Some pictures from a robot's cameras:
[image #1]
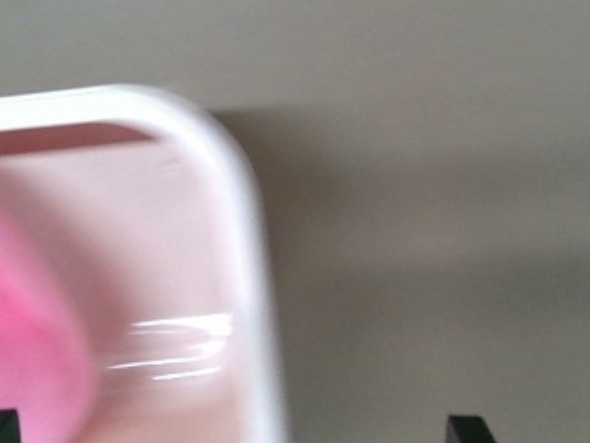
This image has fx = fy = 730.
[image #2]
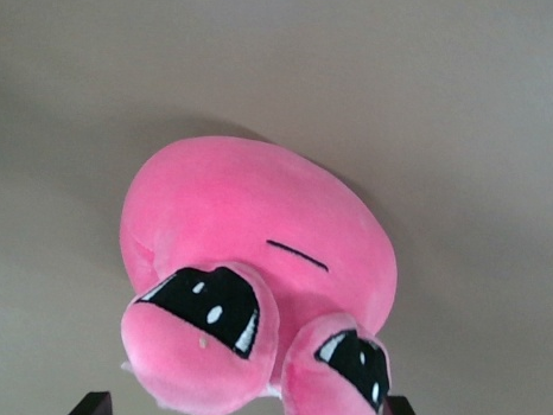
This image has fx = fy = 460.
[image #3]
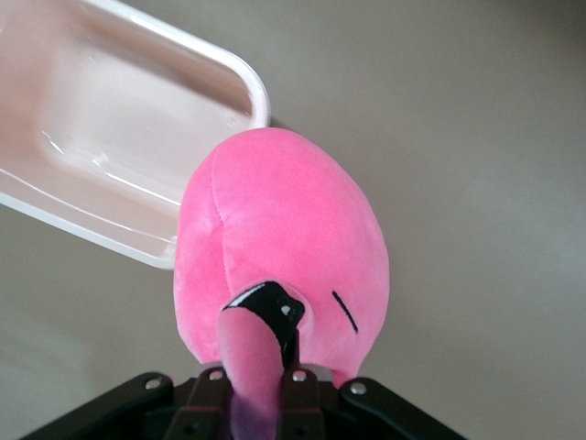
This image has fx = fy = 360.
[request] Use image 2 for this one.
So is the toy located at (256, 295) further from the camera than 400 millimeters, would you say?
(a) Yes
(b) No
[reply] b
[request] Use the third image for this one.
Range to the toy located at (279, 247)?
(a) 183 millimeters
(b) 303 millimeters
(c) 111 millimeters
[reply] a
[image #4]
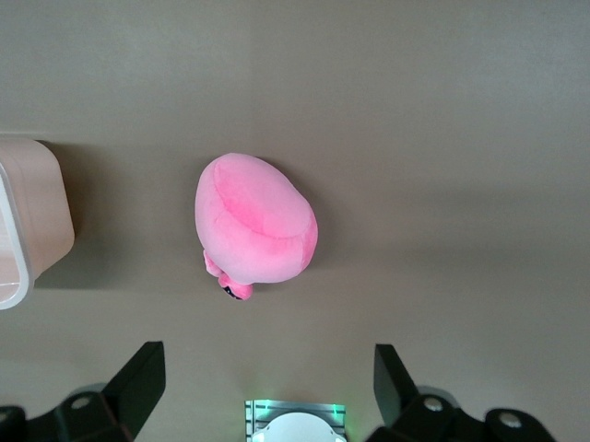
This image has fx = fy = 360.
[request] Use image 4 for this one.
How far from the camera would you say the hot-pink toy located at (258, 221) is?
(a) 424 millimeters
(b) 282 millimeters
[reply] a
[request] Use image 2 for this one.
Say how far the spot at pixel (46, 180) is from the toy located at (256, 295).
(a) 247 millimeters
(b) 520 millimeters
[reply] a
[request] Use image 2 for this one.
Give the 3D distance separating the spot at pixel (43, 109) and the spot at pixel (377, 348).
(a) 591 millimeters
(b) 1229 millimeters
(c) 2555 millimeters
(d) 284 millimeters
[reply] d
